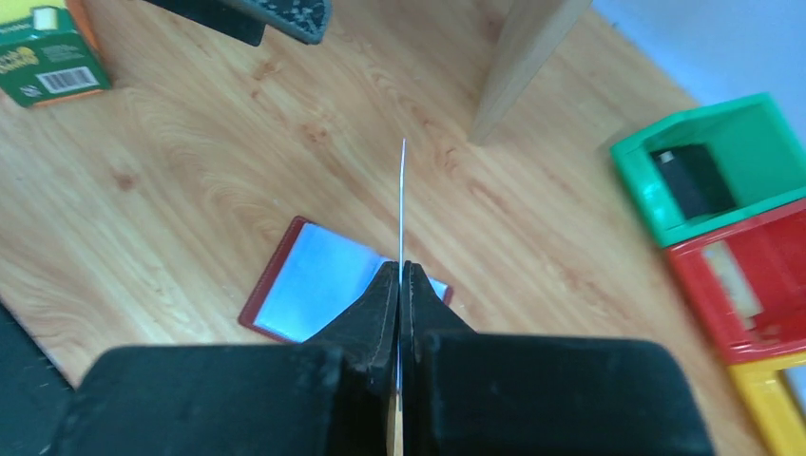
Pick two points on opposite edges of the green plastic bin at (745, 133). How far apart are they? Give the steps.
Real span ~ 12.2 cm
Edge pixels: (691, 109), (734, 222)
Span in the image = sqrt((734 - 691)**2 + (222 - 109)**2) = 121 px
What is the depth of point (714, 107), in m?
0.424
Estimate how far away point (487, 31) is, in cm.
49.9
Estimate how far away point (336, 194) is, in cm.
38.3
